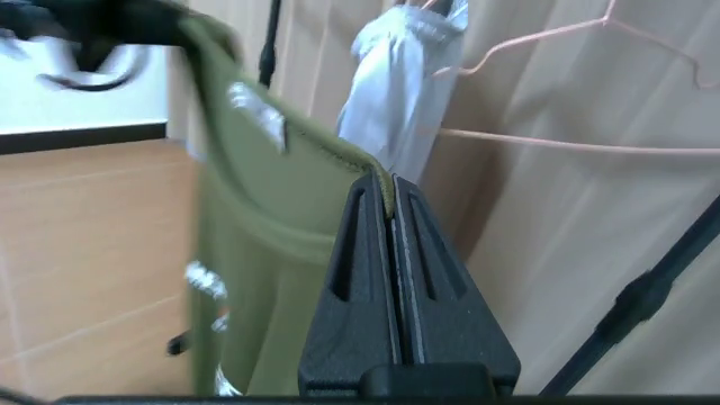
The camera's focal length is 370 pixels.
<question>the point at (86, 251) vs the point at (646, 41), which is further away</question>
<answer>the point at (86, 251)</answer>
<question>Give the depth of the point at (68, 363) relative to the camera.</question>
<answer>92.8 cm</answer>
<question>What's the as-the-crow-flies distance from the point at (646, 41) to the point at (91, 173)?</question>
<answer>188.8 cm</answer>
